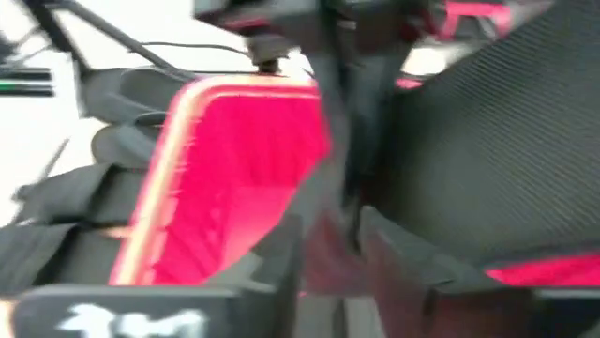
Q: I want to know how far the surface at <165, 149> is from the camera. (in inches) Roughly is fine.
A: Estimated at 11 inches.
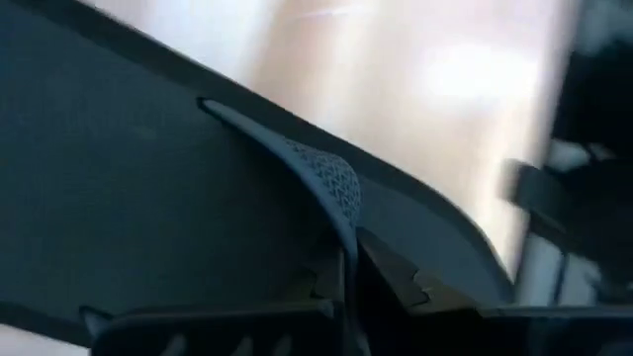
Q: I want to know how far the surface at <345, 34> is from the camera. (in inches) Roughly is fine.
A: Estimated at 6 inches.
